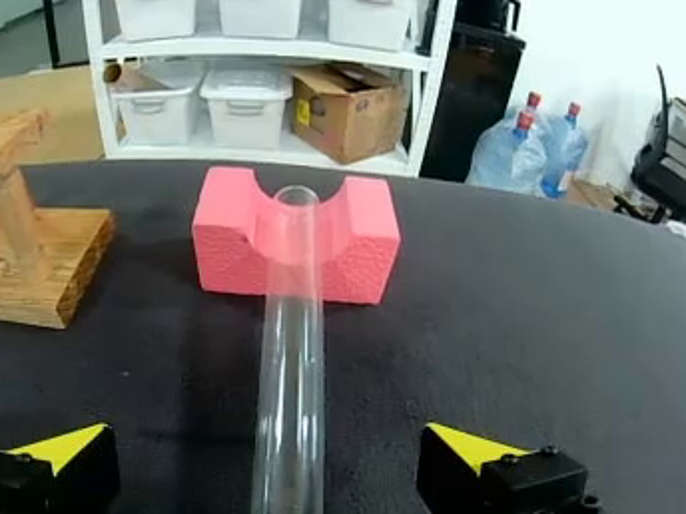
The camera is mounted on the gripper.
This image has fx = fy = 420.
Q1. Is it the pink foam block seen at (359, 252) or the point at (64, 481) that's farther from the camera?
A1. pink foam block seen at (359, 252)

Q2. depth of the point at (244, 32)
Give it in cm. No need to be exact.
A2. 116

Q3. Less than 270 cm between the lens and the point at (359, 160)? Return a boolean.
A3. True

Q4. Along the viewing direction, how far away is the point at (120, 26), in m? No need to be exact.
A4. 1.08

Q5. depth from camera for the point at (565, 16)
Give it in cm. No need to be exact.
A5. 157

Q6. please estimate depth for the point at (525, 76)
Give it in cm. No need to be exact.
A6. 180

